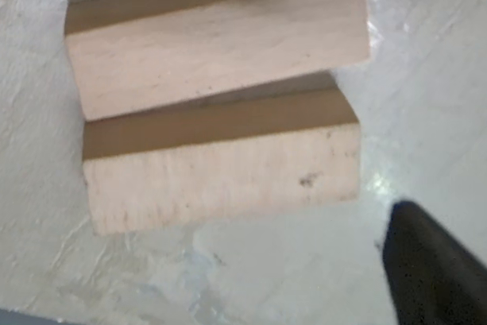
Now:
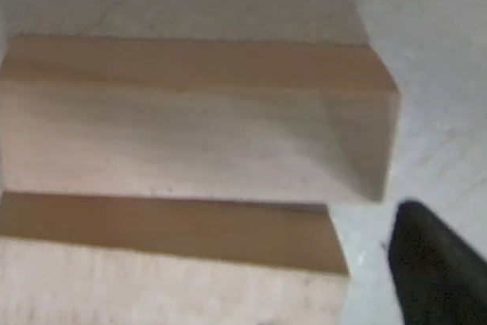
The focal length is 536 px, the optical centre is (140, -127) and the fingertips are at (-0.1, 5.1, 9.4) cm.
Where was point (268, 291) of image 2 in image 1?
[301, 150]
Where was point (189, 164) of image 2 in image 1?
[220, 64]
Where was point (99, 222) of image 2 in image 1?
[162, 128]
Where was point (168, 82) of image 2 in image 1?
[191, 5]
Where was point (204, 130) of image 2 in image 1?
[226, 34]
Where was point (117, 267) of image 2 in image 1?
[183, 160]
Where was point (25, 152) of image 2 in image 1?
[96, 86]
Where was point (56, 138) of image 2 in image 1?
[118, 70]
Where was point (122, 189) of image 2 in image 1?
[175, 97]
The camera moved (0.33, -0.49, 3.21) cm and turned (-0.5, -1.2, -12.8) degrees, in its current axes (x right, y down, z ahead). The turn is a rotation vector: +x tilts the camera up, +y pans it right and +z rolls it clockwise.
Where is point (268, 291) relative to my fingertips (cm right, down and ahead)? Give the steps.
In image 1: (301, 150)
Lens distortion: small
Without the rotation = (301, 150) rotated by (0.5, 1.2, 12.8) degrees = (247, 176)
Disparity in y = 176 − 291 = -115 px
Pixels from centre = 176 − (-127) = 303 px
Depth = (focal length × move down − pixels from centre × move ahead) ÷ disparity = (536 × (-0.49) − 303 × 3.21) ÷ (-115) = (-262.64 − 972.63) ÷ (-115) = -1235.27 ÷ (-115) = 10.7 cm
Right of the camera ≈ 2.6 cm
Down from the camera ≈ 7.8 cm
Offset = (right, down, depth) − fingertips = (2.6, 7.8, 10.7) − (-0.1, 5.1, 9.4) = (2.7, 2.7, 1.3) cm
Between the fingers? no
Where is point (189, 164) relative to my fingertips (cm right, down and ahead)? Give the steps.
In image 1: (220, 64)
Lens distortion: small
Without the rotation = (220, 64) rotated by (0.5, 1.2, 12.8) degrees = (187, 73)
Disparity in y = 73 − 164 = -91 px
Pixels from centre = 73 − (-127) = 200 px
Depth = (focal length × move down − pixels from centre × move ahead) ÷ disparity = (536 × (-0.49) − 200 × 3.21) ÷ (-91) = (-262.64 − 642) ÷ (-91) = -904.64 ÷ (-91) = 9.9 cm
Right of the camera ≈ 0.9 cm
Down from the camera ≈ 5.1 cm
Offset = (right, down, depth) − fingertips = (0.9, 5.1, 9.9) − (-0.1, 5.1, 9.4) = (1.0, 0.0, 0.5) cm
Between the fingers? yes
